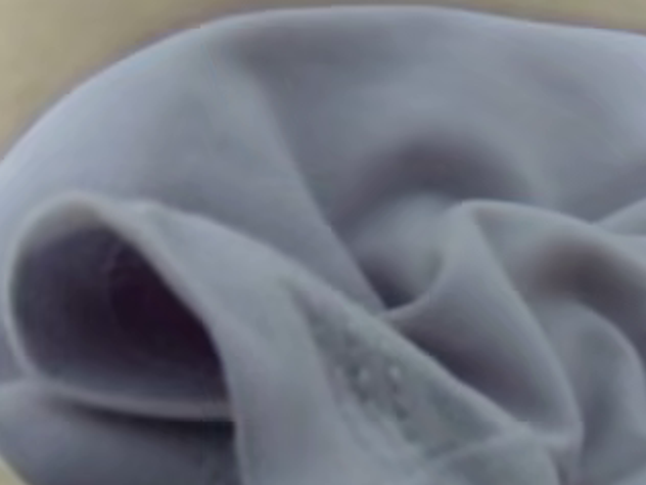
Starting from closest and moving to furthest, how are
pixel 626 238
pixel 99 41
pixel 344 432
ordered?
1. pixel 344 432
2. pixel 99 41
3. pixel 626 238

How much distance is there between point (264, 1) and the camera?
0.123 metres

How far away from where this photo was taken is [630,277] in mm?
129

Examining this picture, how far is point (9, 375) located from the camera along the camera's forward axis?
94 millimetres

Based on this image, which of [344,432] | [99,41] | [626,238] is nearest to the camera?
[344,432]

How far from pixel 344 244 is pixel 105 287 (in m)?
0.039

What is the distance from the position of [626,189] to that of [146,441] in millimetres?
110

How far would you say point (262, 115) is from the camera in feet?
0.371

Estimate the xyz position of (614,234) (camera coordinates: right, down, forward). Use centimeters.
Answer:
(5.7, -0.2, 13.2)

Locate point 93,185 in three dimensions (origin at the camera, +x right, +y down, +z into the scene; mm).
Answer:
(-35, -9, 102)

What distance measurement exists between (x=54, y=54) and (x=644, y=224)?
0.397 ft

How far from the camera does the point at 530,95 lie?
137 millimetres

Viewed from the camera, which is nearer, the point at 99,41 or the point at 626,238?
the point at 99,41

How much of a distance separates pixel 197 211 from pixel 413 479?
5.3 centimetres

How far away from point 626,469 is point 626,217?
0.054m

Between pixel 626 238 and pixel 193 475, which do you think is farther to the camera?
pixel 626 238

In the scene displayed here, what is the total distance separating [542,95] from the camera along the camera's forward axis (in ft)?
0.453

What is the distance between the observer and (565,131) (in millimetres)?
139

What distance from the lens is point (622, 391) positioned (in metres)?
0.122

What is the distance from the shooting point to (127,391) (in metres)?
0.095

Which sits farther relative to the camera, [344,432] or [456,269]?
[456,269]

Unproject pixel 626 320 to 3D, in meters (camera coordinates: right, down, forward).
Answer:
(0.060, 0.015, 0.130)
